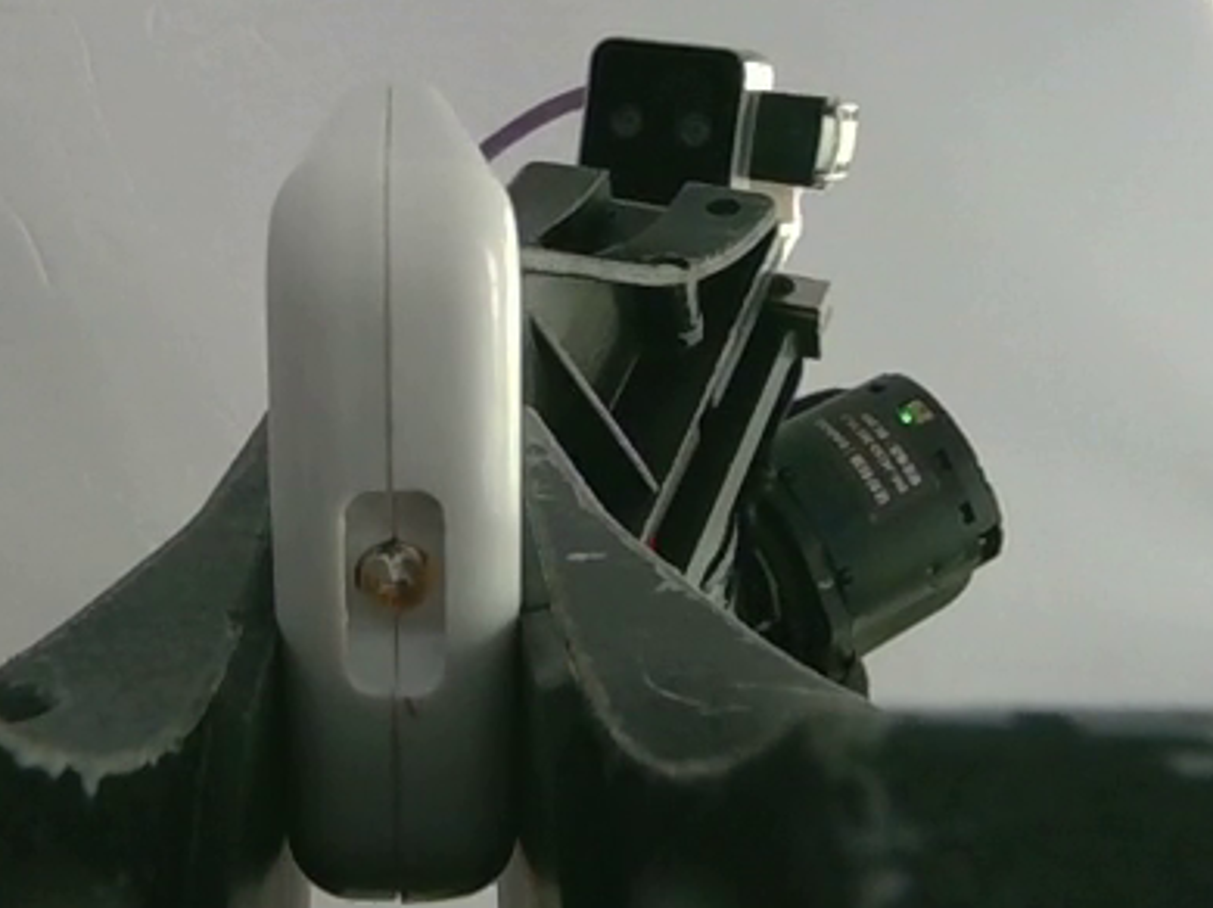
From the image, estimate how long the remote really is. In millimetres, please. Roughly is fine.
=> 57
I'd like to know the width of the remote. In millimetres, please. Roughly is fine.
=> 16
